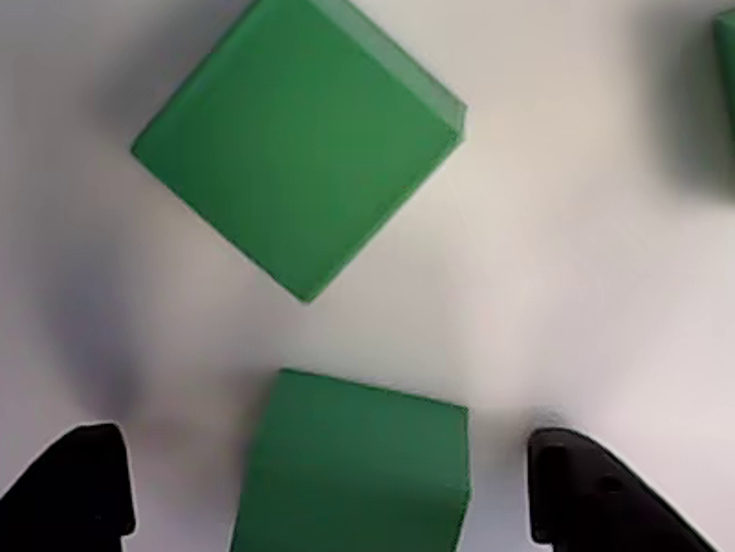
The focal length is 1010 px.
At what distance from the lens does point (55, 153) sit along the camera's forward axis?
0.376 ft

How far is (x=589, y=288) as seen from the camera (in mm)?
113

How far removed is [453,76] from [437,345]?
3.1 centimetres

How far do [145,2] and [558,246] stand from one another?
0.06m

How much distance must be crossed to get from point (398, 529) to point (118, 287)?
45 mm

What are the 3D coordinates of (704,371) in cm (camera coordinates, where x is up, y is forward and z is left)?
(-1.2, 11.4, -4.0)

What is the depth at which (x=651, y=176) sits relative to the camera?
0.11 metres

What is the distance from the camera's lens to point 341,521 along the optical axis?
0.326 ft

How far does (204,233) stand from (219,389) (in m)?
0.02

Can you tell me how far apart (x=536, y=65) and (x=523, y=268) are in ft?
0.08

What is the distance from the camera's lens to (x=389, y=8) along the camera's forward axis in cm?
10.9

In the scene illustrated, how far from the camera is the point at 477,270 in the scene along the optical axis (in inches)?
4.49

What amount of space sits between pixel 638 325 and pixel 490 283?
1.8 cm

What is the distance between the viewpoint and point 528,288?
0.11 m

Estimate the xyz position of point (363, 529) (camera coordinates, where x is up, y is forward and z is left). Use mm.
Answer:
(-26, 99, 0)

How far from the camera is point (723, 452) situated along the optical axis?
0.12 metres

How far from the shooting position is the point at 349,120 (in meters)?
0.09

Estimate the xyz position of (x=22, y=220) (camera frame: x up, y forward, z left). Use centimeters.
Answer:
(0.7, 11.7, 4.2)
